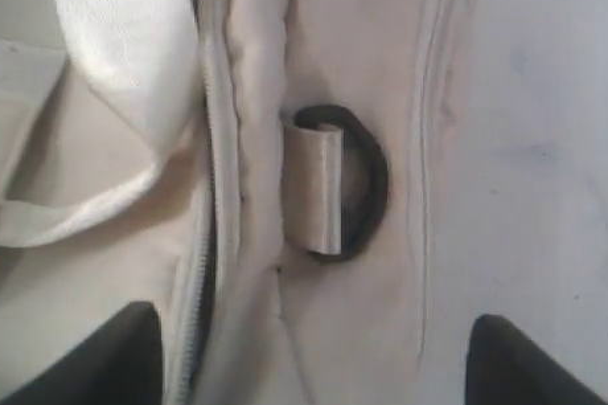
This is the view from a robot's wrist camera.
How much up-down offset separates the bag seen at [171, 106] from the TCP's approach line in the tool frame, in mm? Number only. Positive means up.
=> 24
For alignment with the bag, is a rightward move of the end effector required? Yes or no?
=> No
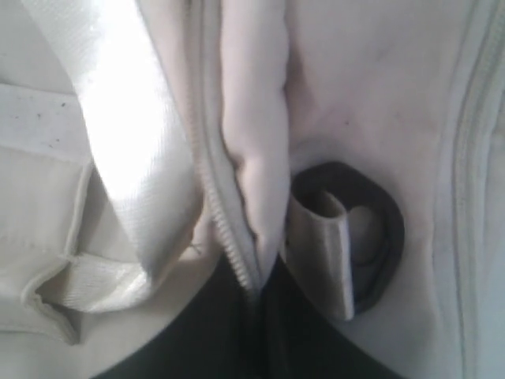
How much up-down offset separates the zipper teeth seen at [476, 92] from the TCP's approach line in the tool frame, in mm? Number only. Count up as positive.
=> 52
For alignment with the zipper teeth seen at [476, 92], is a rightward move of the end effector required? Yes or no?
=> Yes
